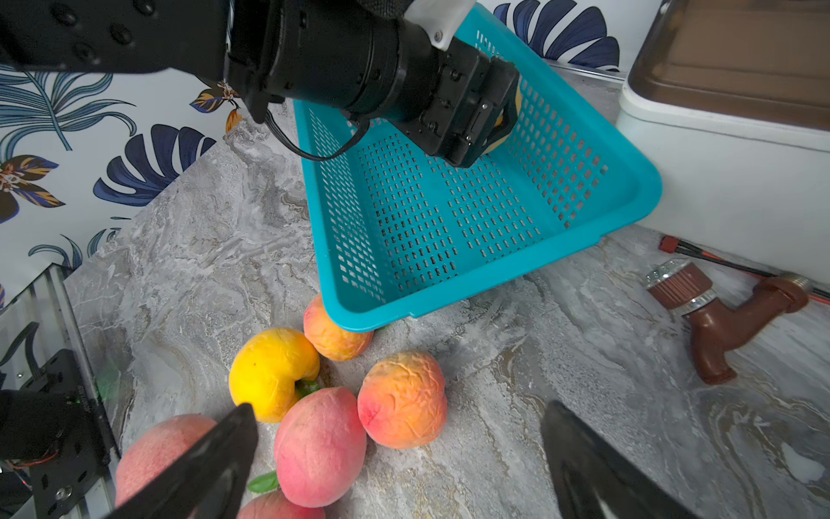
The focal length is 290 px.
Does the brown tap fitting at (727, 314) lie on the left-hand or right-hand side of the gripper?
Right, as far as I can tell.
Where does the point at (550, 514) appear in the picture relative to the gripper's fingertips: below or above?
The point at (550, 514) appears below the gripper's fingertips in the picture.
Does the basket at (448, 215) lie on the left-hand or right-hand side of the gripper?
Right, as far as I can tell.
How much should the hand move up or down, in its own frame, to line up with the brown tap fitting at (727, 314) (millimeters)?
Shift 52 mm down.
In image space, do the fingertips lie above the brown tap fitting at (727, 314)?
No.
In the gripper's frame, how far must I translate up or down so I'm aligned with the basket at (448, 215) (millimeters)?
The gripper should go 31 mm down.
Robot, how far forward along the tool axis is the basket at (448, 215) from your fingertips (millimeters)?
Around 276 mm to go.
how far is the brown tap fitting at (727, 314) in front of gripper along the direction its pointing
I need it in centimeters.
12.1 cm along the approach axis.
